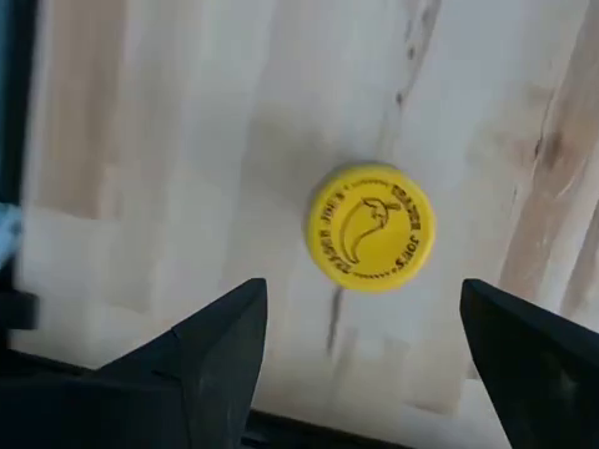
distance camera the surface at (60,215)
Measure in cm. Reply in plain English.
The depth of the surface at (60,215) is 29 cm.

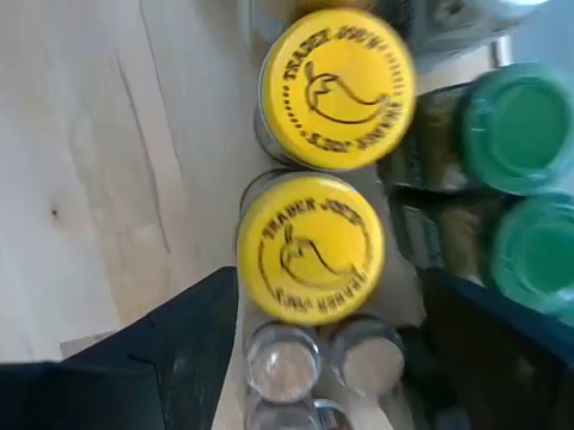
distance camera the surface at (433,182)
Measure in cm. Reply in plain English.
The depth of the surface at (433,182) is 16 cm.

